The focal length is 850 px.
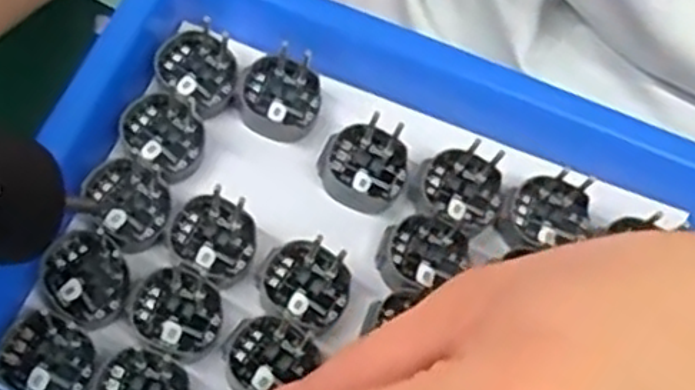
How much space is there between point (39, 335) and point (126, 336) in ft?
0.09

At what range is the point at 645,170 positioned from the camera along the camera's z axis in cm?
29.3

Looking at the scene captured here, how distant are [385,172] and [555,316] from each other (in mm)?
116

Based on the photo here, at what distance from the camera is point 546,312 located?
17.9cm

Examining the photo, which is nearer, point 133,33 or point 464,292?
point 464,292

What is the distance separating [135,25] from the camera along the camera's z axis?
10.82 inches

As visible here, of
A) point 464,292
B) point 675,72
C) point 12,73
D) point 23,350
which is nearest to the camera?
point 464,292

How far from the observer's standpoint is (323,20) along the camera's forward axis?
297 millimetres

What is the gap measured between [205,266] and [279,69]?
0.07m

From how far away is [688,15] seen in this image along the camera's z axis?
1.046 ft

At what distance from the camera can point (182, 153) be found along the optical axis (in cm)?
27.4

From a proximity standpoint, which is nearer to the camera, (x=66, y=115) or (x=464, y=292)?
(x=464, y=292)

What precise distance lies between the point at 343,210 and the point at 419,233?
0.090 feet

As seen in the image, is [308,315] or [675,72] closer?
[308,315]

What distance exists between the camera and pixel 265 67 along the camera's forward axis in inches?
11.33

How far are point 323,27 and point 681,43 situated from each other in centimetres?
13.4

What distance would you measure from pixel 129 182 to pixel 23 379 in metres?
0.07

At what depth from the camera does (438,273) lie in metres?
0.27

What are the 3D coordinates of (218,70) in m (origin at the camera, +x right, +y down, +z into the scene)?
(-0.044, -0.043, 0.288)

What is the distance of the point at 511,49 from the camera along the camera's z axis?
1.204ft

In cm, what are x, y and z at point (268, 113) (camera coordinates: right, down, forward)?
(-2.7, -2.7, 28.4)

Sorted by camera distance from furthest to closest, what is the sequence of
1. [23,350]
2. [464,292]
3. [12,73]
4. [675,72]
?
[675,72], [12,73], [23,350], [464,292]

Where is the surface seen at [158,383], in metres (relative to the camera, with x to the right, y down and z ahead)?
(-0.055, 0.055, 0.243)
